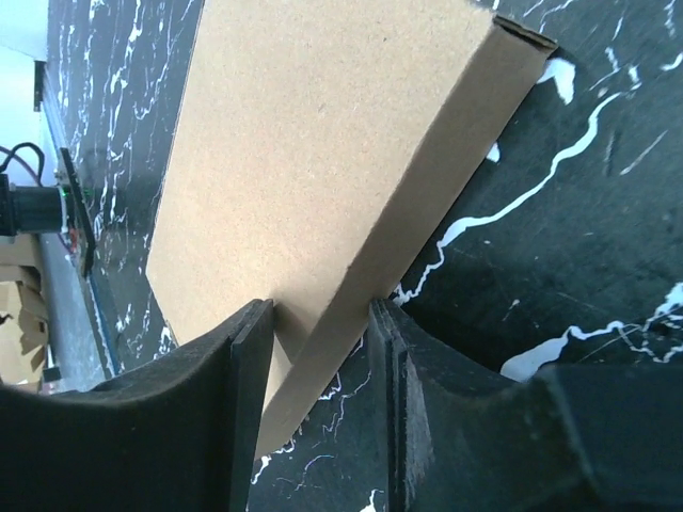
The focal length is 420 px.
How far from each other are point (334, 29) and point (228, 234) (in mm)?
89

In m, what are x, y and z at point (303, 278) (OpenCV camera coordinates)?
(-0.013, 0.006, 0.138)

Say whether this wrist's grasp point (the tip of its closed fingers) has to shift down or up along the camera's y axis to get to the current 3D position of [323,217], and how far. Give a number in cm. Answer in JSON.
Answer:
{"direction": "up", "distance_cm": 3.0}

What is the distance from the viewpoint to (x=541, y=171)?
4.29 inches

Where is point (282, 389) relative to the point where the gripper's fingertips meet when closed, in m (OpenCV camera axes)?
(-0.015, 0.032, 0.009)

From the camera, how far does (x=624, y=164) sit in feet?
0.312

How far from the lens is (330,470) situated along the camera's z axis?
0.611 ft

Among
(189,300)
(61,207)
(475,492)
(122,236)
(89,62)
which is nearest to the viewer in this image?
(475,492)

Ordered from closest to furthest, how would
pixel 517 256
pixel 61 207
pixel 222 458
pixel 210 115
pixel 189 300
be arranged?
1. pixel 222 458
2. pixel 517 256
3. pixel 210 115
4. pixel 189 300
5. pixel 61 207

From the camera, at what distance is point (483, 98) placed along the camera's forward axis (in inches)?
3.95

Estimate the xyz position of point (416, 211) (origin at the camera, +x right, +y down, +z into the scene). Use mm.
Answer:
(21, -14, 120)

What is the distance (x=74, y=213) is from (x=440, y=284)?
1.851ft

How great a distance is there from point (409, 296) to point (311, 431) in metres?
0.092

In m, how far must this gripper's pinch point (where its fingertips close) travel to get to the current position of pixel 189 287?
0.089

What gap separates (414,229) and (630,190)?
5.5cm

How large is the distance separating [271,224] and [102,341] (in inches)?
17.50

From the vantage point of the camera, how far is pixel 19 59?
0.663 meters

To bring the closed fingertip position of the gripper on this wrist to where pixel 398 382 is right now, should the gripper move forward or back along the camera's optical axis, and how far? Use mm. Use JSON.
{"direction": "back", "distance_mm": 47}

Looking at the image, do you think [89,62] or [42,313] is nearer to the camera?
[89,62]

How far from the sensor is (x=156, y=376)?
0.080 meters

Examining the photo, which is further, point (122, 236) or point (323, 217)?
point (122, 236)

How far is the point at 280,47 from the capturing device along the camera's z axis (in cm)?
13.5

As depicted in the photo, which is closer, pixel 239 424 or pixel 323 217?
pixel 239 424

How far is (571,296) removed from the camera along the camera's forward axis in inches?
4.17

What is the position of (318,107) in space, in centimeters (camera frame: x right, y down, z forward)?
(-0.7, -4.5, 12.5)

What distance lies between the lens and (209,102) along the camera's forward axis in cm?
17.4
